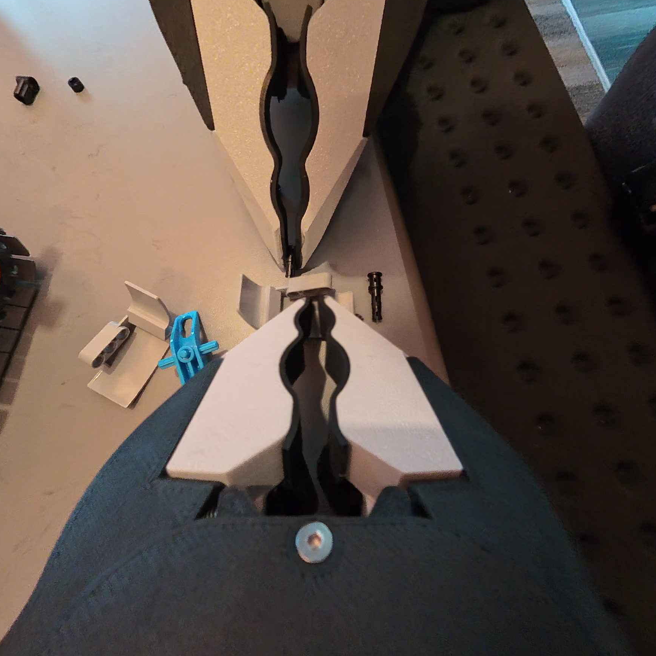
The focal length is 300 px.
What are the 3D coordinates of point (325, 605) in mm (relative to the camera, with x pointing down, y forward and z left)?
(39, 42, 0)

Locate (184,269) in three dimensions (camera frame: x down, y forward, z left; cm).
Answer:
(-3.2, 16.1, 7.8)

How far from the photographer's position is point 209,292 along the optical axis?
0.16 meters

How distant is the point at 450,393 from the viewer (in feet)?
0.27

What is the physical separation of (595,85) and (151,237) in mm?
2285

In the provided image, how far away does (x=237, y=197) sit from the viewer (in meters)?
0.17

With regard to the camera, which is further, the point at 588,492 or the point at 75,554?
the point at 588,492

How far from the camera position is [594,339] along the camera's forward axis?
13.3 cm

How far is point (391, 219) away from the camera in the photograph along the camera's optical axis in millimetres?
169

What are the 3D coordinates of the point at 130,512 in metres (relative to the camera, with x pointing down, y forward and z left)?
(0.034, 0.055, 0.037)

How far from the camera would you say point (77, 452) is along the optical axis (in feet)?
0.45

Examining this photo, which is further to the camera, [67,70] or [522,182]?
[67,70]

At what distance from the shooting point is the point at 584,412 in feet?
0.41

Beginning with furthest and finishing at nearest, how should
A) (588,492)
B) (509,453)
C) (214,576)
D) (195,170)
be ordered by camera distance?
1. (195,170)
2. (588,492)
3. (509,453)
4. (214,576)

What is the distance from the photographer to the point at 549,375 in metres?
0.13

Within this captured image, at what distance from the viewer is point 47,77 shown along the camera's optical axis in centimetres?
19.1

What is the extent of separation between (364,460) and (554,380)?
0.11 metres

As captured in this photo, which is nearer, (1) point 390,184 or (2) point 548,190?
(2) point 548,190

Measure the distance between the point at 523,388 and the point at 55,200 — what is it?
0.858 ft

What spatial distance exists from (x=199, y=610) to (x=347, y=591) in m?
0.02

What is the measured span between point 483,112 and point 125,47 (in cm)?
22.9

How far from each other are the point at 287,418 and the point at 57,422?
0.14m

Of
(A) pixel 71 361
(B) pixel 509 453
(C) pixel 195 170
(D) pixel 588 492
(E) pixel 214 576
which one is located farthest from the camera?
(C) pixel 195 170
